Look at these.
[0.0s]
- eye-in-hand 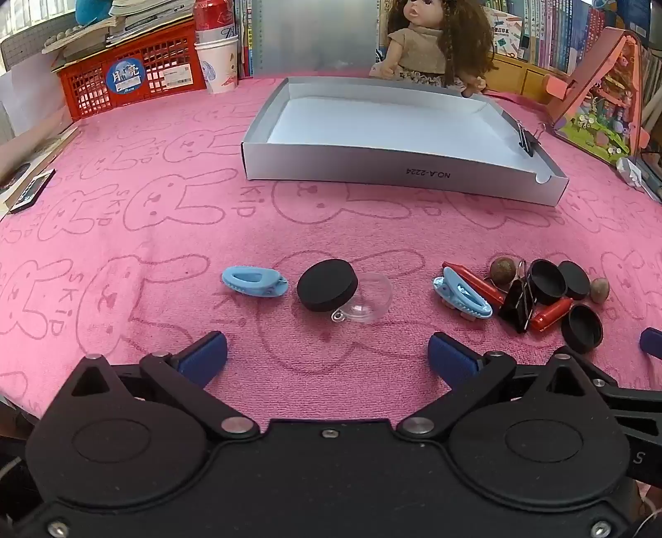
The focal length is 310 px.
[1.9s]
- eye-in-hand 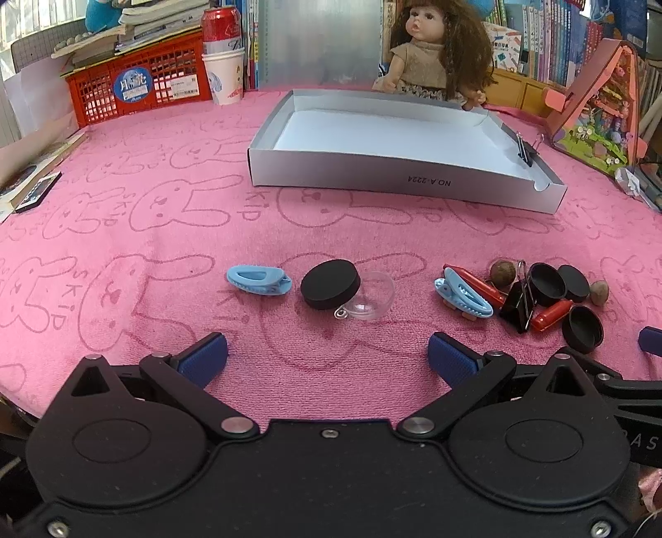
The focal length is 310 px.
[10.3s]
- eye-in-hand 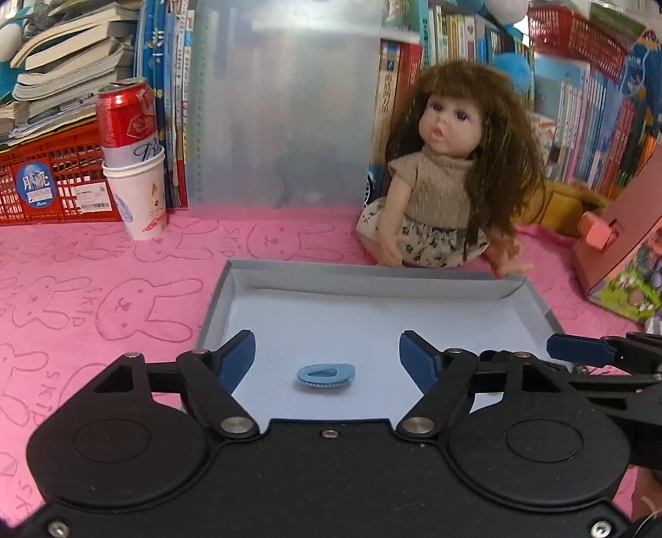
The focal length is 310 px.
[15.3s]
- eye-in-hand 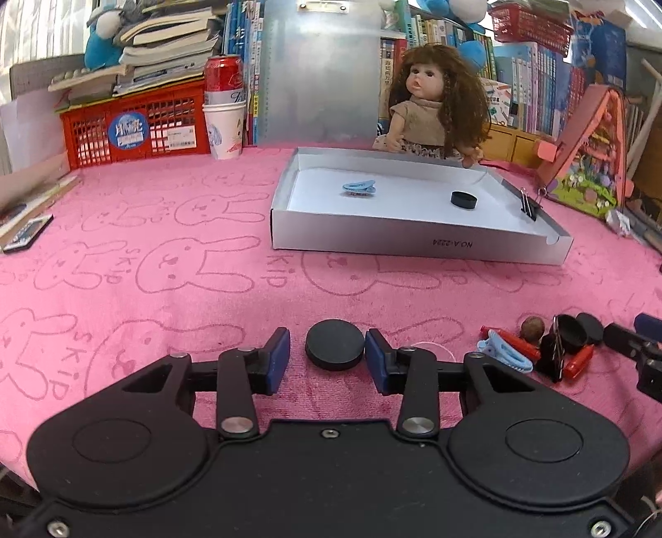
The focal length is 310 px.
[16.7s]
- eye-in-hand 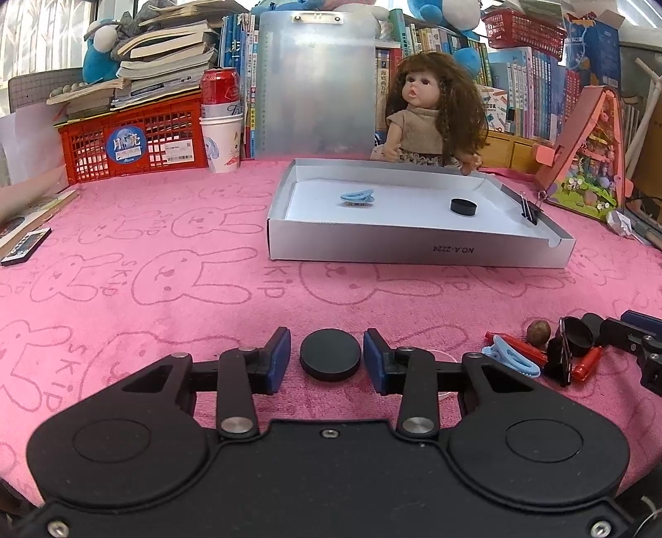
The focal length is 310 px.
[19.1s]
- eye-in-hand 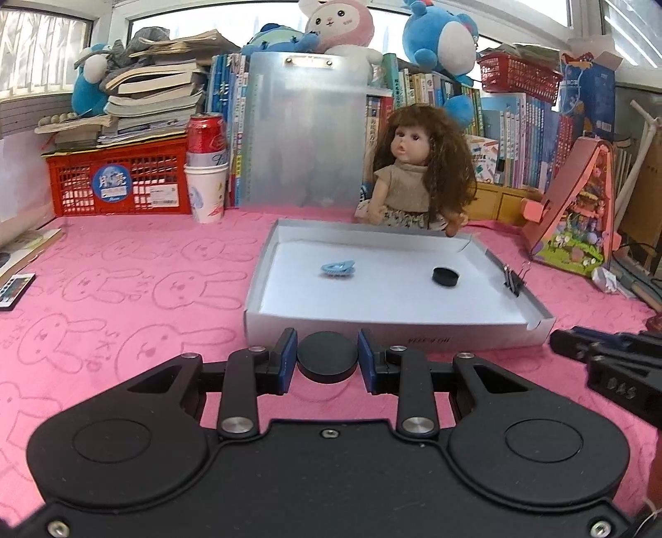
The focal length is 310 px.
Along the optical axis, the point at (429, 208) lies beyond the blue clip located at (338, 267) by 5.5 inches.
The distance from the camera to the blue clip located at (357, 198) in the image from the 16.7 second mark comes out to 13.9 inches.
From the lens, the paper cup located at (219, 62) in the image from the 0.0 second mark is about 16.1 inches away.
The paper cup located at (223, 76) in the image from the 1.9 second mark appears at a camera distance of 17.2 inches.
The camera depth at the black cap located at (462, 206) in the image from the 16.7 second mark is 13.8 inches.
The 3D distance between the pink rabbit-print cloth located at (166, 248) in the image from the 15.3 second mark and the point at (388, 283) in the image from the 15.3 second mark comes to 7.6 inches.
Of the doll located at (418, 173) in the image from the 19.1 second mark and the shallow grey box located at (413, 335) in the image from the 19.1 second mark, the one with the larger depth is the doll.
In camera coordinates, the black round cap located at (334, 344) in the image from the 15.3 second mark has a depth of 6.4 inches.
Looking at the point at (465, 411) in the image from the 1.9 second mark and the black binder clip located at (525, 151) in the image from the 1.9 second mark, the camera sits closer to the point at (465, 411) in the image from the 1.9 second mark.
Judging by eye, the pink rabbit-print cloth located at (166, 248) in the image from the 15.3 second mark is 9.8 inches from the camera.
